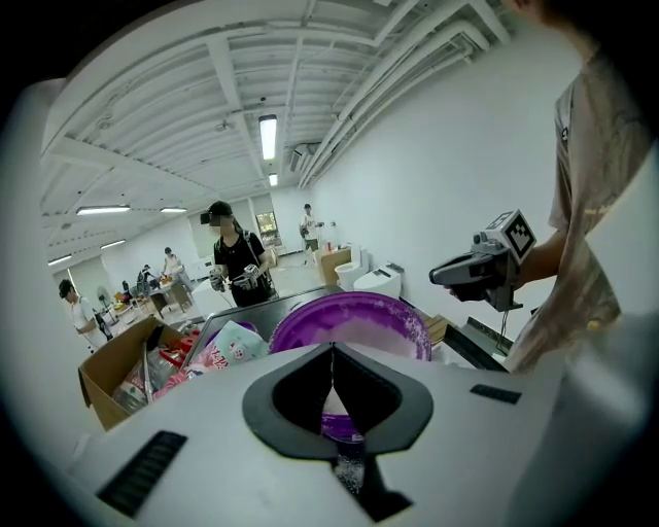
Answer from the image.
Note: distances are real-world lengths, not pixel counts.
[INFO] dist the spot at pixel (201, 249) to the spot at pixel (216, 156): 3.11 meters.
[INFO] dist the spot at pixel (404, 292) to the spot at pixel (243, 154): 3.83 meters.
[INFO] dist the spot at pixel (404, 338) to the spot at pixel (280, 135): 2.89 meters.
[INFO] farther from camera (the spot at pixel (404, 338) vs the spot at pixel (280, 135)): The spot at pixel (280, 135).
